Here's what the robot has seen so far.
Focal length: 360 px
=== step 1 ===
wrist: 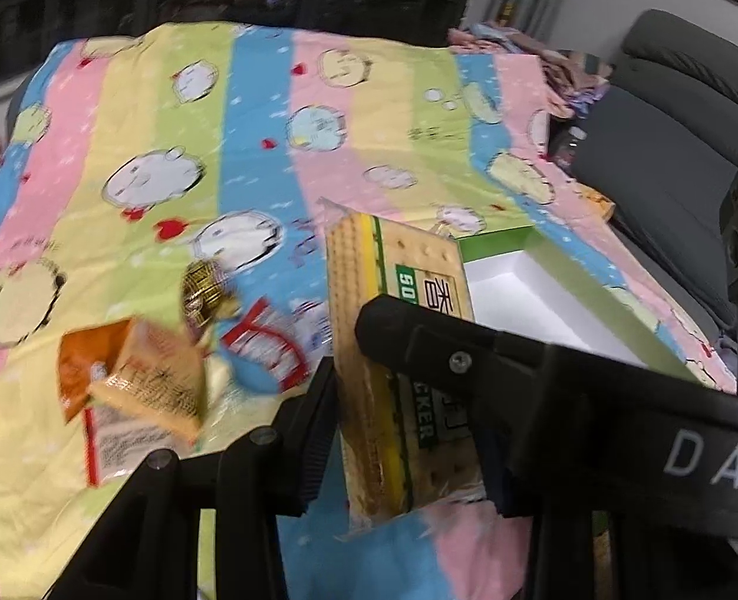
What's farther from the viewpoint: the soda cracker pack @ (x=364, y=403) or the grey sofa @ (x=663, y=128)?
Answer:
The grey sofa.
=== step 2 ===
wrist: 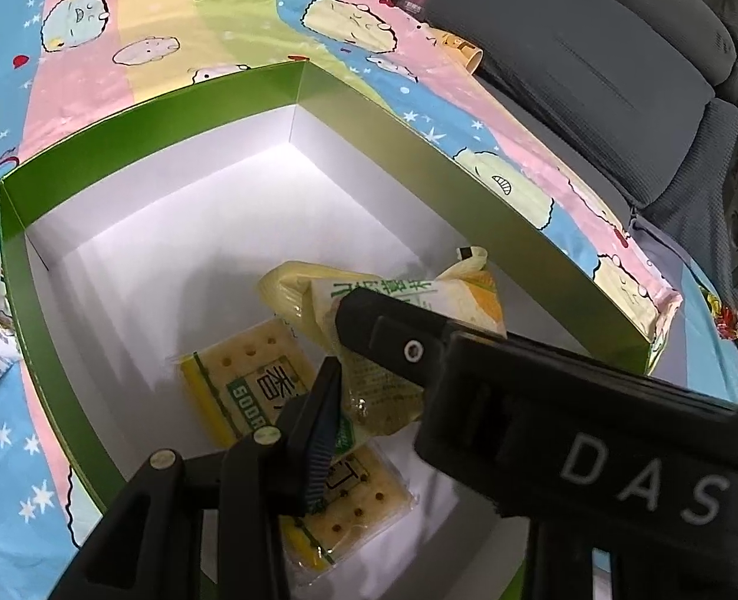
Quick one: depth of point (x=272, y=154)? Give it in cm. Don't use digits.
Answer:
Twenty-three centimetres.
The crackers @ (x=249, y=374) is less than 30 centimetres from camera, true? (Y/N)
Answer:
Y.
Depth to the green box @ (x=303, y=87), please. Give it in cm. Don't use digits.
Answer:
Twenty centimetres.
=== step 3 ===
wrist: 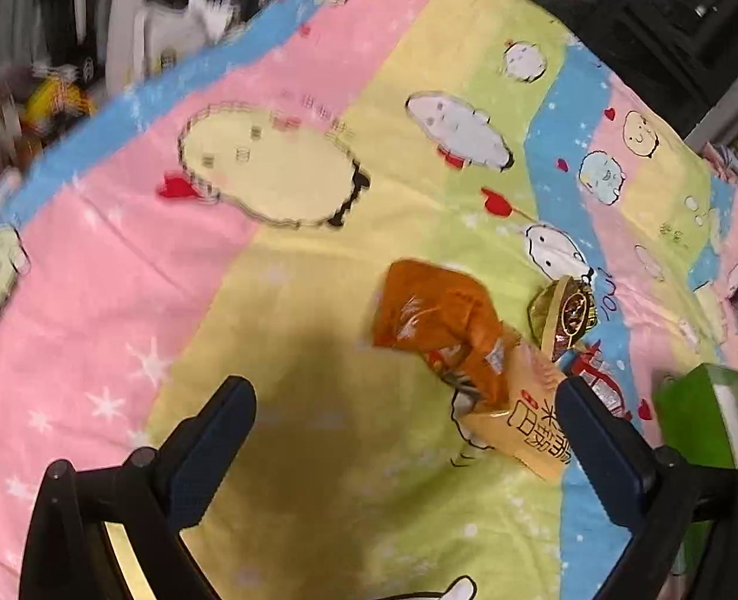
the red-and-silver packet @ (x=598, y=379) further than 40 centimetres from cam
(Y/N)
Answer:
N.
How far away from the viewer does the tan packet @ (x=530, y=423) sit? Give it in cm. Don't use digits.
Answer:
Seventeen centimetres.
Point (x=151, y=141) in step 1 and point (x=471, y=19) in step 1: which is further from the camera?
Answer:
Point (x=471, y=19) in step 1.
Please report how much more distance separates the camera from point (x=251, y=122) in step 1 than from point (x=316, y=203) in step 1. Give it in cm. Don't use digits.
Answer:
Eight centimetres.
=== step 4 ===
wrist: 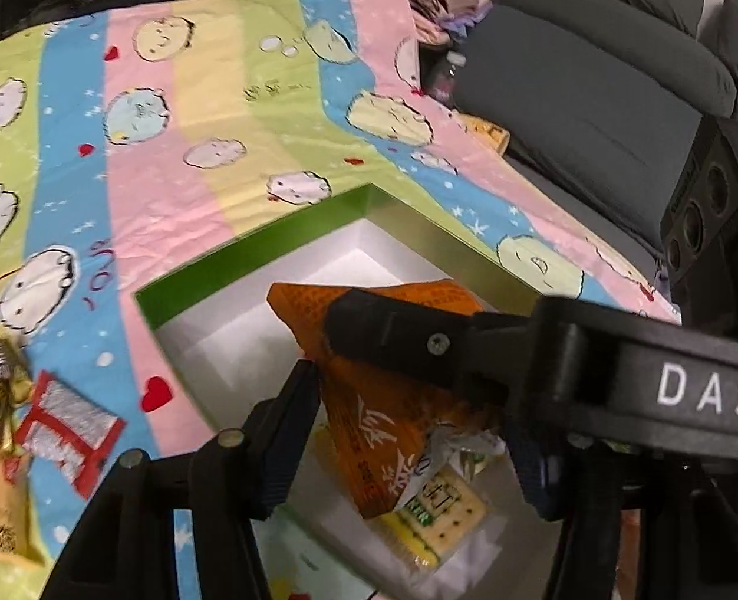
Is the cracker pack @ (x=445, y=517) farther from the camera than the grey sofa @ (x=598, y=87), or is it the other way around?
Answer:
The grey sofa.
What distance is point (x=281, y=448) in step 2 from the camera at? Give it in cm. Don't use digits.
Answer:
Eight centimetres.
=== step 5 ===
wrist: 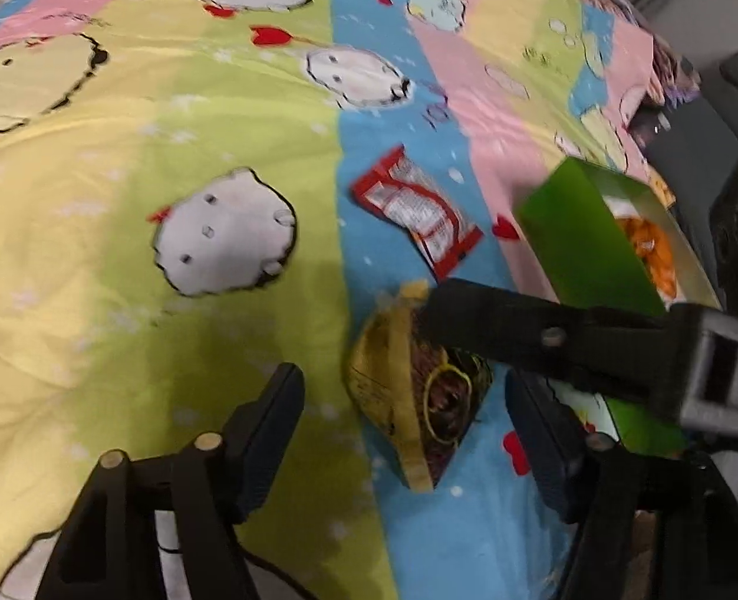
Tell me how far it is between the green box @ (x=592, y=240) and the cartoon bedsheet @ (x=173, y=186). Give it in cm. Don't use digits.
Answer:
Twenty-five centimetres.
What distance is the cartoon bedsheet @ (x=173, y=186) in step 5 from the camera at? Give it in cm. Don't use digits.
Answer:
Sixteen centimetres.
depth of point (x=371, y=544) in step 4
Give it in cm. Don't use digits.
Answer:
Sixteen centimetres.
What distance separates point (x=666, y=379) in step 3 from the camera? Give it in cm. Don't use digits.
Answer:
Thirty centimetres.
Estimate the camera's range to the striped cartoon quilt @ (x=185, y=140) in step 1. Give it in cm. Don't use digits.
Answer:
Forty-nine centimetres.
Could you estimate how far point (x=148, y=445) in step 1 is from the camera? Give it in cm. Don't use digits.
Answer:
Nineteen centimetres.
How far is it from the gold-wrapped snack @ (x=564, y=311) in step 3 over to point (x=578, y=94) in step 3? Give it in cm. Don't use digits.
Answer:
Forty-six centimetres.
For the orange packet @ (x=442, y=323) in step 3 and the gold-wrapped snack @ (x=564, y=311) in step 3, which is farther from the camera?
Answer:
The gold-wrapped snack.
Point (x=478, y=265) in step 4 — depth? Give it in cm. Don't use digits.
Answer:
Twenty-four centimetres.
